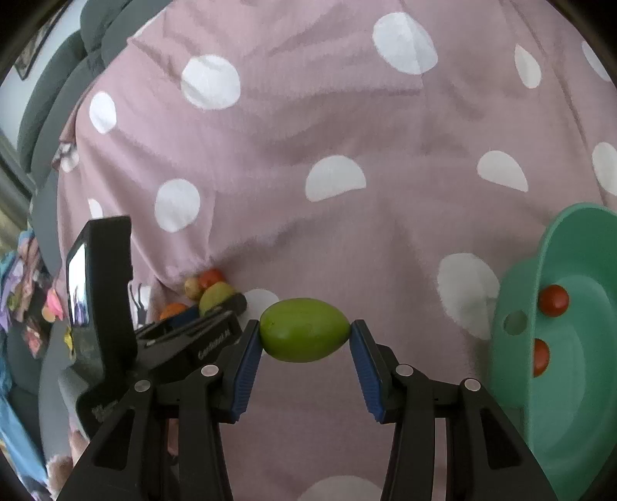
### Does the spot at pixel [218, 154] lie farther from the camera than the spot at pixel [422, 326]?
Yes

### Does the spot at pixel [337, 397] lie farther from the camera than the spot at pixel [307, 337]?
Yes

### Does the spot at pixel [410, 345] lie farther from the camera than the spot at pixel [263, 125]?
No

